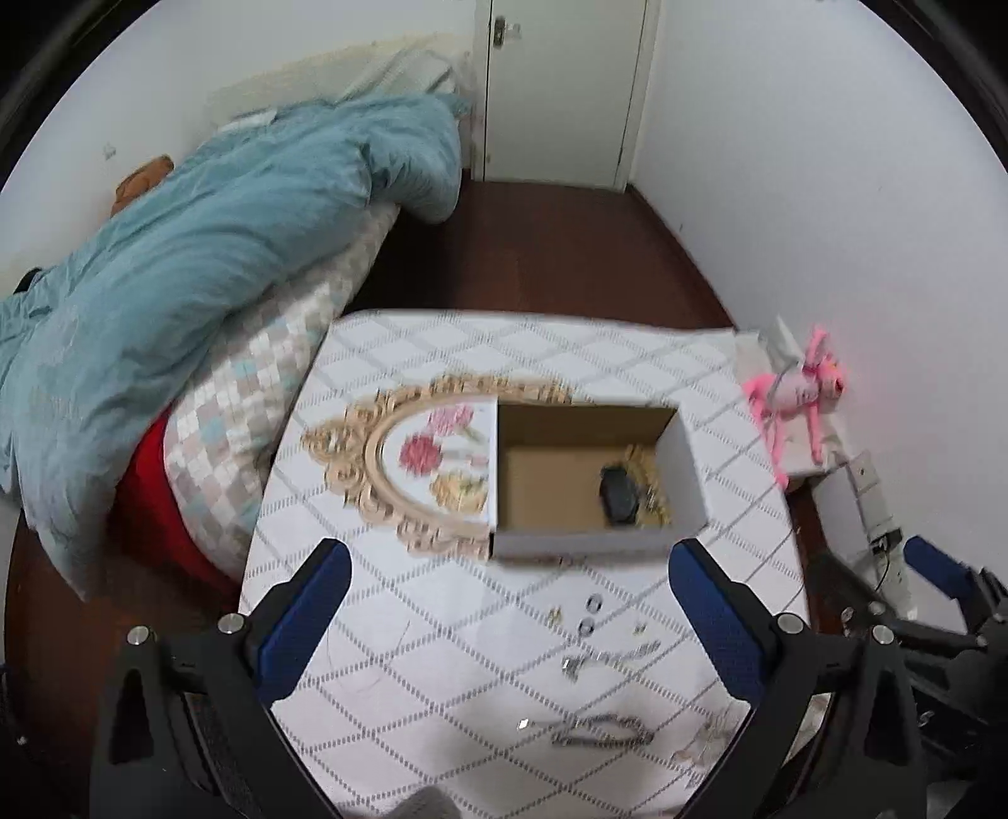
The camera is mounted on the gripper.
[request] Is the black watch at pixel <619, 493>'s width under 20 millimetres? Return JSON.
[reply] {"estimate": false}
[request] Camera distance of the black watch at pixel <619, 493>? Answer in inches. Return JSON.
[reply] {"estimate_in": 12.1}
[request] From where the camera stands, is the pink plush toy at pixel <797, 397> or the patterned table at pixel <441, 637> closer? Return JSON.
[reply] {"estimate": "patterned table"}
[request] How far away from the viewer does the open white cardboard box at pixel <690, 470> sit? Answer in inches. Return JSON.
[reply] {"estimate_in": 12.5}
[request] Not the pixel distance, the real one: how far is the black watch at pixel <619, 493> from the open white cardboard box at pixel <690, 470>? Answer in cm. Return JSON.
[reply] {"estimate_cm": 7.3}
